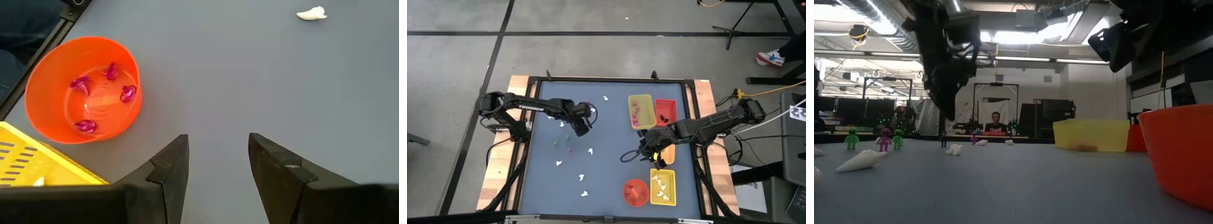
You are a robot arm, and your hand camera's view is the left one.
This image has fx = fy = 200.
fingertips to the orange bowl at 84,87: 21 centimetres
